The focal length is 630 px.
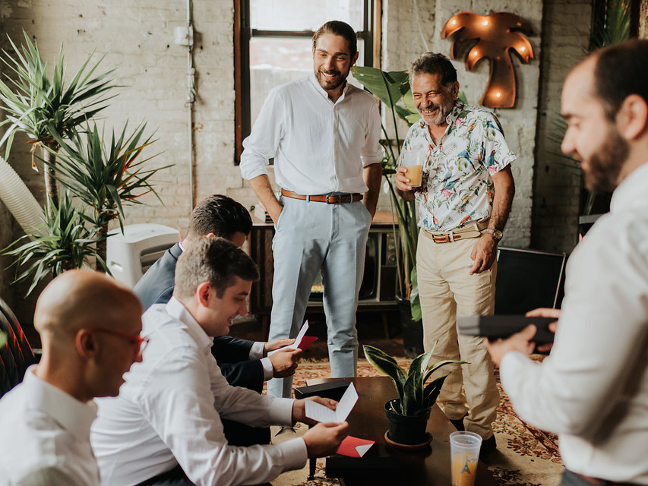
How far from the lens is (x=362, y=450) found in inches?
75.2

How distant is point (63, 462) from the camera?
42.0 inches

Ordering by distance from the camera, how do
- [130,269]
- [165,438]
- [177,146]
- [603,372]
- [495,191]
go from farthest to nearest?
1. [177,146]
2. [130,269]
3. [495,191]
4. [165,438]
5. [603,372]

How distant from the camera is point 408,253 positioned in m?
4.25

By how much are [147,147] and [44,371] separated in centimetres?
391

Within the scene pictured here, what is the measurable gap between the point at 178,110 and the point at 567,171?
3.18m

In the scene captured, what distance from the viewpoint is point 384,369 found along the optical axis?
2111 millimetres

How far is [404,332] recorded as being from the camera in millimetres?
4270

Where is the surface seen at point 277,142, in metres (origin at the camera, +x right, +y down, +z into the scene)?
(-0.23, -0.49, 3.12)

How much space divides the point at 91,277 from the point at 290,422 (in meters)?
1.04

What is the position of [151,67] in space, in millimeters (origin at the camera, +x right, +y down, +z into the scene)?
(-1277, -1299, 4752)

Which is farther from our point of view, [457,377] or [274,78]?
[274,78]

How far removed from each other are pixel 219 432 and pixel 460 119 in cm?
194

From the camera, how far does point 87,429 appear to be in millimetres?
1155

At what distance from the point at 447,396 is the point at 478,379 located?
1.03 feet

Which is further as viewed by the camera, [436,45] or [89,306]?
[436,45]

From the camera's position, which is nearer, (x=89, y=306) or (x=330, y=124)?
(x=89, y=306)

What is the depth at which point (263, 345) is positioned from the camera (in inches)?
98.8

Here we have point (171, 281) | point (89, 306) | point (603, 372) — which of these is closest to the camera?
point (603, 372)

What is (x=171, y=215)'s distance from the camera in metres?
4.93

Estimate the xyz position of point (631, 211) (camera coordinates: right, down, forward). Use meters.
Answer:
(0.48, -0.05, 0.96)

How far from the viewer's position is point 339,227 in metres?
3.02

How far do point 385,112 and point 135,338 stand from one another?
4011 mm
